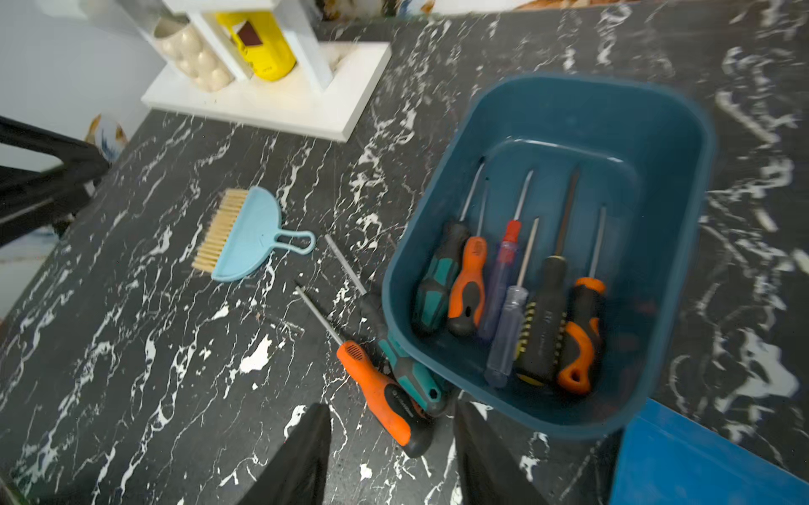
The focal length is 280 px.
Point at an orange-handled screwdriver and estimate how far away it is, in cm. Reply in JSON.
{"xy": [400, 414], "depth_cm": 21.0}
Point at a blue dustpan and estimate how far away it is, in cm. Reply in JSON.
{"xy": [251, 243], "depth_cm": 34.9}
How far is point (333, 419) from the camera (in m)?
0.251
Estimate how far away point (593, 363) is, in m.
0.195
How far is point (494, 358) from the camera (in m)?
0.220
